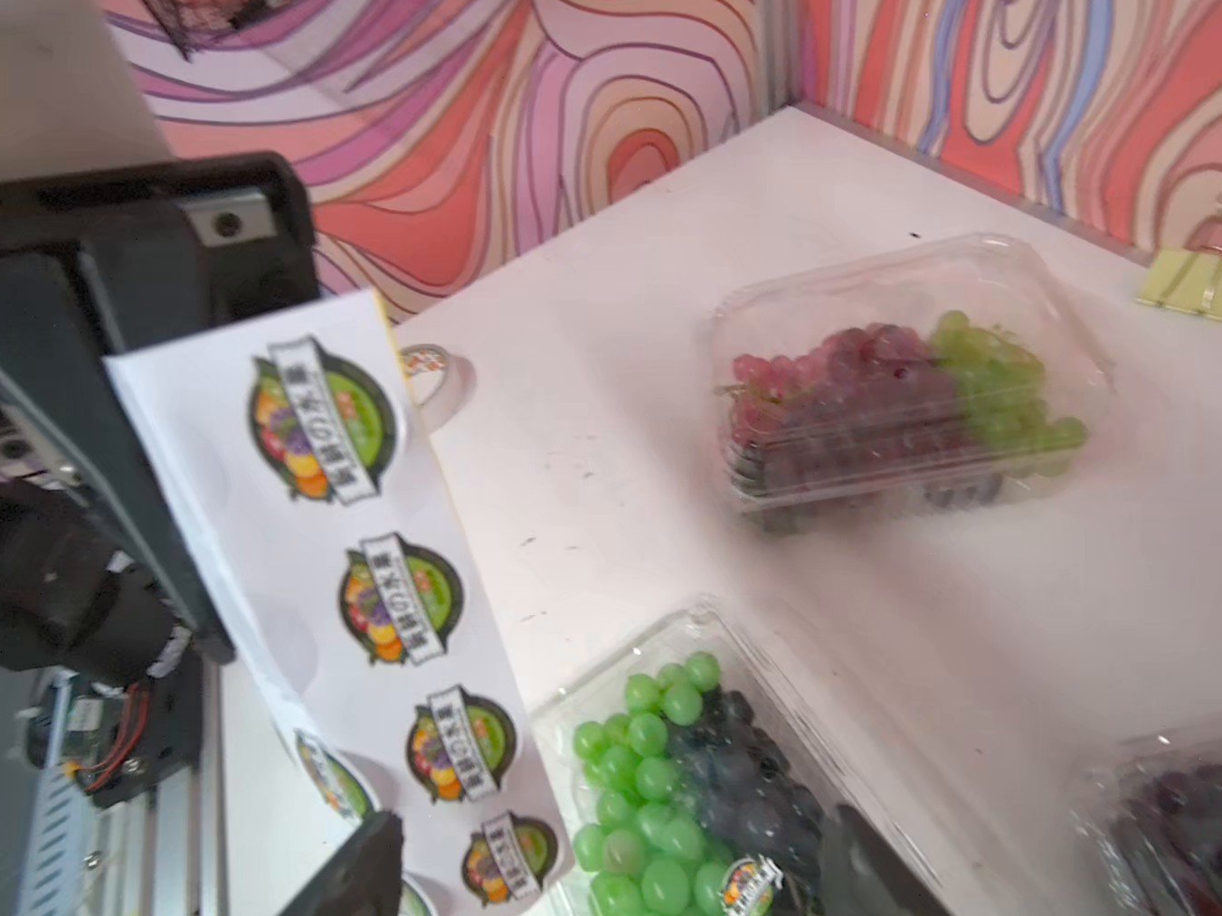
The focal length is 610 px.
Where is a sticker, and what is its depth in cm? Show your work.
Pixel: (322, 418)
Opposite edges: (313, 499), (333, 355)
Apparent size = √((333 − 313)² + (499 − 355)²) = 145 px
Real size ≈ 1.9 cm
Depth = focal length × real size ÷ apparent size = 610 × 1.9 ÷ 145 = 8.0 cm
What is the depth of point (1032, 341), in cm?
35.2
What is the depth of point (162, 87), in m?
0.508
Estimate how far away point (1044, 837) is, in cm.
26.8
